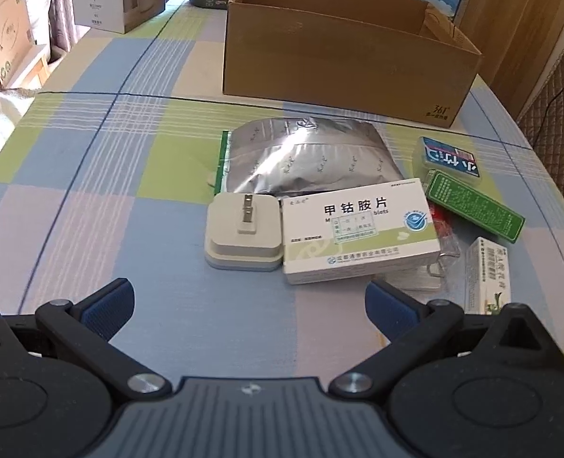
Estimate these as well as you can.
I want to know how far the cardboard box @ (333, 65) is from the camera. A rough figure will do. 39 centimetres
Which is closest to the camera between the checked tablecloth @ (91, 188) and the spot at pixel (538, 145)? The checked tablecloth @ (91, 188)
How far off is the white medicine box @ (357, 231) from whoever took this picture? A rough figure will do. 28 centimetres
